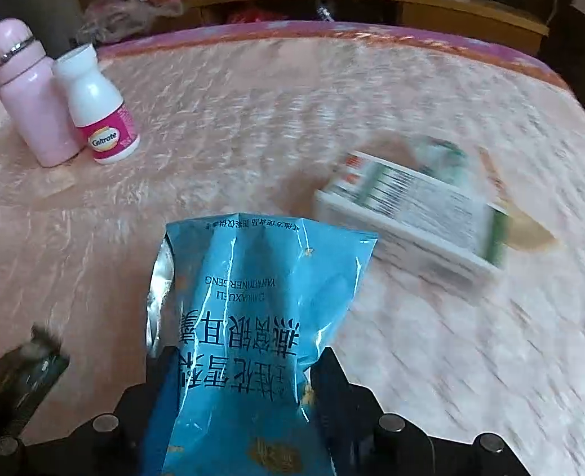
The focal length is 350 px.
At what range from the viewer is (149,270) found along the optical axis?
0.197 metres

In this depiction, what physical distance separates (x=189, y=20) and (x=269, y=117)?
3.580 ft

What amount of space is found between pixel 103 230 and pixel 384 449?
0.747 ft

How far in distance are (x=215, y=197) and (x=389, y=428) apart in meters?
0.192

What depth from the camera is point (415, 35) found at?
0.435 metres

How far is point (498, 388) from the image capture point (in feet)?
0.452

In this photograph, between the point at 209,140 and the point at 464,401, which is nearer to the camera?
the point at 464,401

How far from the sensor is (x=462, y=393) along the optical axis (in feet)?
0.456

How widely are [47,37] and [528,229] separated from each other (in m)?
2.344

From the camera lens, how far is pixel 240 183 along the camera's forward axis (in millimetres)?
241

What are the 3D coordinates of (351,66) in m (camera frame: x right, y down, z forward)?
(0.072, -0.193, 0.357)

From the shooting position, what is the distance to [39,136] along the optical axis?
0.865 ft

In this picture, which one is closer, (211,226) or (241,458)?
(241,458)

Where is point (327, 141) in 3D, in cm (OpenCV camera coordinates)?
(2.8, -7.5, 26.5)

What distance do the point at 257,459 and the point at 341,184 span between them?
0.145 meters

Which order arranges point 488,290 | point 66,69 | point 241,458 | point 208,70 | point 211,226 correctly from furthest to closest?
point 208,70 → point 66,69 → point 488,290 → point 211,226 → point 241,458

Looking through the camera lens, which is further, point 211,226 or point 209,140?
point 209,140

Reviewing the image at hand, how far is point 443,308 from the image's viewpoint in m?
0.169

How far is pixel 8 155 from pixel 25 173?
0.306 feet

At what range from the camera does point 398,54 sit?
1.248ft

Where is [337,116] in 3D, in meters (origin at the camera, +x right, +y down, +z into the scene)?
(0.041, -0.105, 0.289)

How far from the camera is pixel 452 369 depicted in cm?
14.8

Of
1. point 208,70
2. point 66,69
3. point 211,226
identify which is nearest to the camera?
point 211,226
